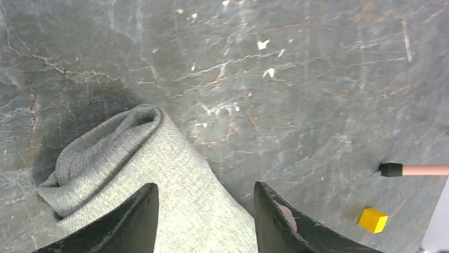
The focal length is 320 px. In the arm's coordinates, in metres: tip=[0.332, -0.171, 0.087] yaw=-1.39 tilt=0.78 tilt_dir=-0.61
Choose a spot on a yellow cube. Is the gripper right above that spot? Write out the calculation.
Yellow cube: at (374, 219)
Where the gripper would land: (156, 157)
Gap right in the picture ≈ 0.335 m
Gap up in the picture ≈ -0.181 m
Picture right, in the arm's axes = (cos(yaw), sin(yaw)) = (cos(-1.39), sin(-1.39)) = (0.180, -0.984)
Picture up, in the arm's axes = (-sin(yaw), cos(yaw)) = (0.984, 0.180)
Move = gap right * picture right + gap up * picture up = 0.335 * (0.180, -0.984) + (-0.181) * (0.984, 0.180) = (-0.118, -0.362) m
Target = tip + move = (0.332, -0.171) + (-0.118, -0.362) = (0.214, -0.533) m
Distance to move = sqrt((-0.118)^2 + (-0.362)^2) = 0.381 m
Lined up (within 0.02 m)? 0.381 >= 0.02, so no
